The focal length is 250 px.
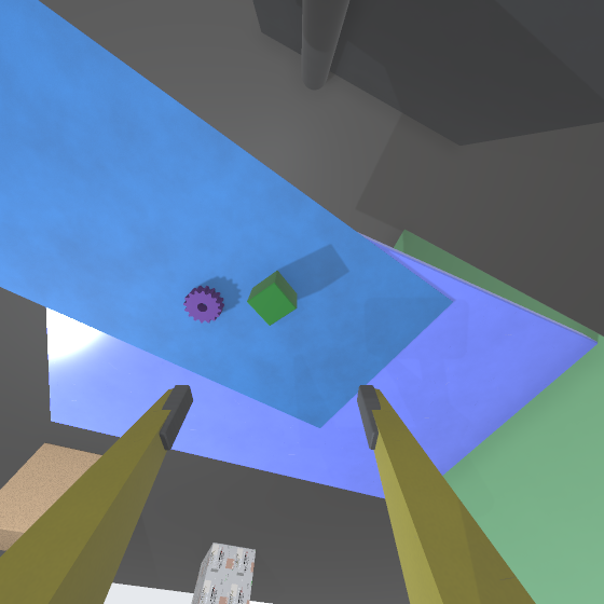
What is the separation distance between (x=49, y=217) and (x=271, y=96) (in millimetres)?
874

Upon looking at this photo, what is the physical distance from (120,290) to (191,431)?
0.950ft

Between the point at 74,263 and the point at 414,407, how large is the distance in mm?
546

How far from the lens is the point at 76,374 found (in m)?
0.399

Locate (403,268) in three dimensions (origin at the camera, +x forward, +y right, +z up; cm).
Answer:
(31.9, 12.9, 4.3)

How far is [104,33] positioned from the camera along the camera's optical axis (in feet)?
2.630

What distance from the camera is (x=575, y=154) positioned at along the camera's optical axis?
0.965 m

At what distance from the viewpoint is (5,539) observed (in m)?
1.413

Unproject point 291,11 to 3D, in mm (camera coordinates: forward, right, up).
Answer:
(622, -25, 719)

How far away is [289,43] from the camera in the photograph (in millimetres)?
790

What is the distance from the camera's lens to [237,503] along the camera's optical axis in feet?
6.917

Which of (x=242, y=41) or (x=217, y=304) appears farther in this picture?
(x=242, y=41)

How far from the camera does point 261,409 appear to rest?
1.437 feet

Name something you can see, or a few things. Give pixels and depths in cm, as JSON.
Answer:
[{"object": "gear", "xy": [201, 309], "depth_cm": 33.0}, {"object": "block", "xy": [273, 298], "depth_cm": 29.0}]

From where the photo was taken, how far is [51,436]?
5.567 feet

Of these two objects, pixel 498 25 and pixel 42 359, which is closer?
pixel 498 25

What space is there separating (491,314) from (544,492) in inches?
11.23

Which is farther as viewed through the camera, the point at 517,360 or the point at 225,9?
the point at 225,9
